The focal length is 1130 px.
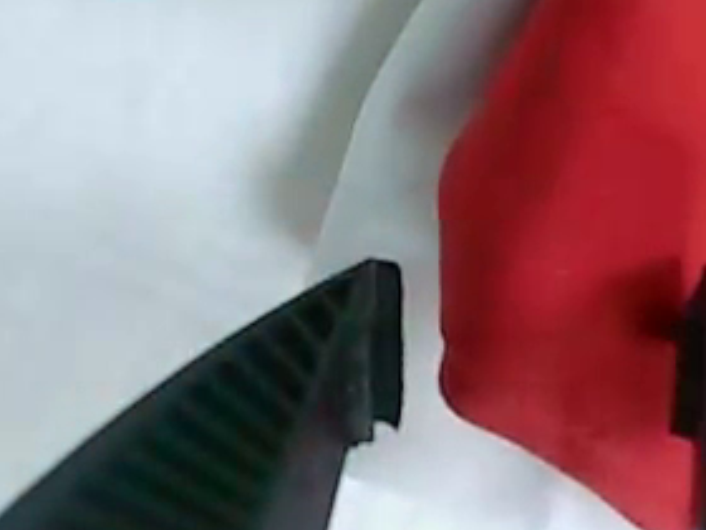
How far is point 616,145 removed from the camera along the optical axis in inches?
5.33

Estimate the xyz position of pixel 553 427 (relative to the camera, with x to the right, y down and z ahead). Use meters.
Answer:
(0.026, 0.021, 0.148)

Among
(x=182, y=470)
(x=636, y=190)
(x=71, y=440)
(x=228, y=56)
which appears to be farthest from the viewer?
(x=71, y=440)

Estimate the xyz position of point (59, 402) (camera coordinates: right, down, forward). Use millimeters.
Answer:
(-46, 21, 187)

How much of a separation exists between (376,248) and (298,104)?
2.4 centimetres

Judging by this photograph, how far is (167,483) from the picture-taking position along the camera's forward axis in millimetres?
99

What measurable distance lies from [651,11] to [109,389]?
0.342 feet

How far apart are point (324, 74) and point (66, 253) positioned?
48 millimetres

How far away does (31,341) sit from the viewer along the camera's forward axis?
183 mm

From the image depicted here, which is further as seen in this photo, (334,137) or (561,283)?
(334,137)

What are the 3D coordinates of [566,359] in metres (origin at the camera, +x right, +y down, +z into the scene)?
(0.027, 0.012, 0.145)

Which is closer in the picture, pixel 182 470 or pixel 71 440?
pixel 182 470

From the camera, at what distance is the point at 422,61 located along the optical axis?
0.147 m

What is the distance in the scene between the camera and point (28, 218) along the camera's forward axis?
0.174 m

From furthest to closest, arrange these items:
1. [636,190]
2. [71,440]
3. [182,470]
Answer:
[71,440] → [636,190] → [182,470]

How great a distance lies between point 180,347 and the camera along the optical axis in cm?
18.2

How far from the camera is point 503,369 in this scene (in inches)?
5.70

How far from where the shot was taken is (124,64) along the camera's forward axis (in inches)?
6.39

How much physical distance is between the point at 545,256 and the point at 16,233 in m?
0.082

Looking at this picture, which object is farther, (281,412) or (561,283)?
(561,283)

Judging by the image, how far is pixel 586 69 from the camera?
0.436ft

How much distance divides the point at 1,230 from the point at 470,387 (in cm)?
7.5

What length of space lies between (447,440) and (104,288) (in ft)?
0.190
